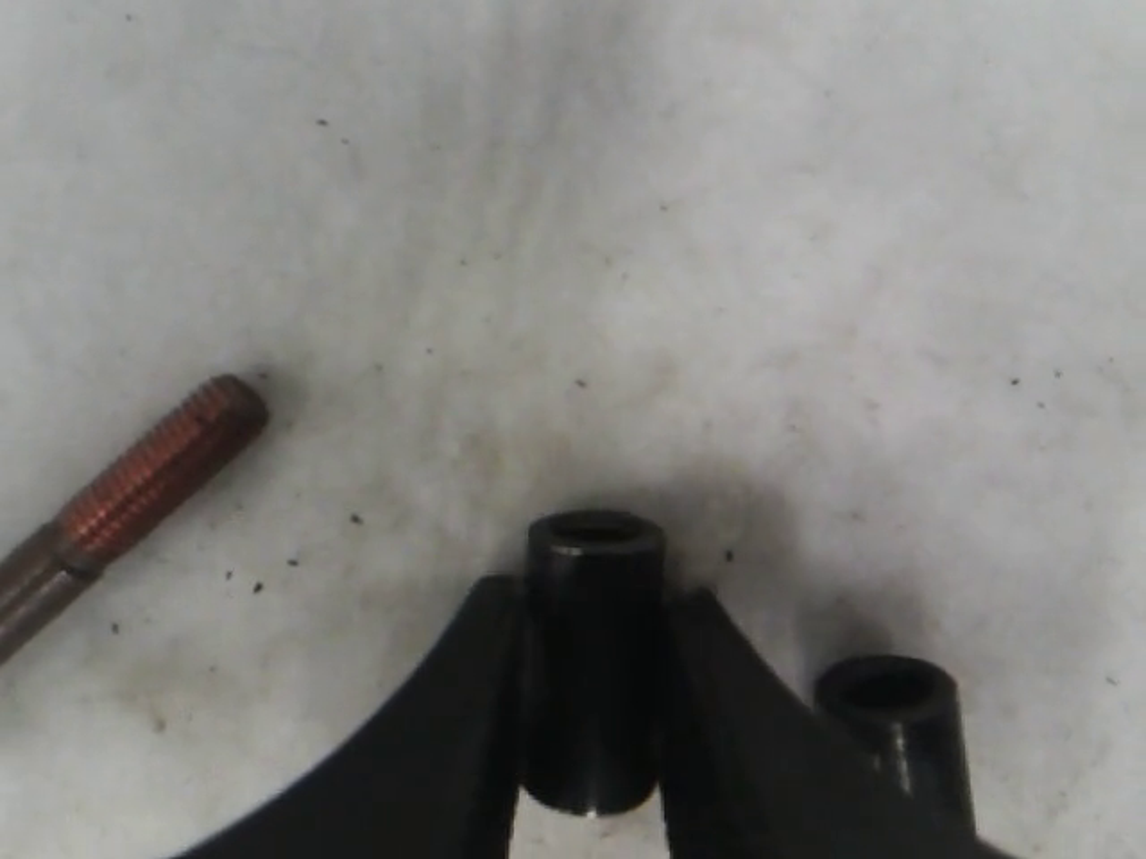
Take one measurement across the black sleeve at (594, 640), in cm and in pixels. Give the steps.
Physical span: about 3.6 cm
Edges: (594, 510), (594, 815)
Span in the image = 815 - 510 = 305 px
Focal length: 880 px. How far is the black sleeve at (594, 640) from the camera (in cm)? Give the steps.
Distance from the camera = focal length * physical span / span in the image = 880 * 3.6 / 305 = 10.4 cm
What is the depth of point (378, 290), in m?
0.12
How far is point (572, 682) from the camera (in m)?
0.10
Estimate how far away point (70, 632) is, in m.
0.12
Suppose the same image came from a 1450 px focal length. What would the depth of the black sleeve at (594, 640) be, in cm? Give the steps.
Distance from the camera = focal length * physical span / span in the image = 1450 * 3.6 / 305 = 17.1 cm
